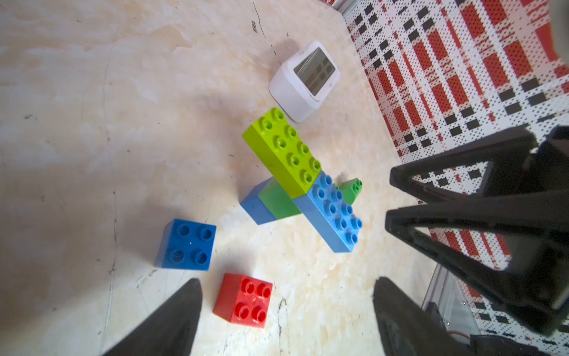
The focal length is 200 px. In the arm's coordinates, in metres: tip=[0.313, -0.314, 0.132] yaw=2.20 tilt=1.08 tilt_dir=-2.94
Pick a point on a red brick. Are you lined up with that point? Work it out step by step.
Red brick: pixel (242, 300)
Spot straight below the gripper: (205, 286)
Offset right in the image ≈ 0.019 m
Offset up in the image ≈ -0.010 m
Image right, in the arm's axes = (cos(yaw), sin(yaw)) = (cos(2.20), sin(2.20)) = (-0.589, 0.808)
Image up, in the arm's axes = (-sin(yaw), cos(yaw)) = (-0.808, -0.589)
Move = offset right · image right + offset up · image up = 0.019 · (-0.589, 0.808) + (-0.010) · (-0.808, -0.589) = (-0.003, 0.021) m
New position = tip + move = (0.313, -0.314) + (-0.003, 0.021) = (0.310, -0.293) m
Length of the move = √((-0.003)² + 0.021²) = 0.021 m
Lined up (within 0.02 m)? 0.021 ≥ 0.02, so no
